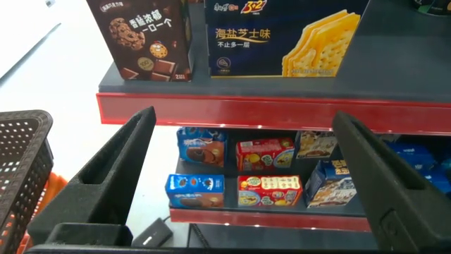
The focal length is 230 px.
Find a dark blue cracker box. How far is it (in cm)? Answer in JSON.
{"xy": [276, 38], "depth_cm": 25.0}
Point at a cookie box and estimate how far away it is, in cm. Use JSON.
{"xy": [194, 190], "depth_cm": 53.2}
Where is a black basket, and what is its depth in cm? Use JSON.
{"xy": [16, 138], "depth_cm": 36.1}
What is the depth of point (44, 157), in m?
0.336
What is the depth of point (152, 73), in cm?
28.0
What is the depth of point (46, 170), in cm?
34.6
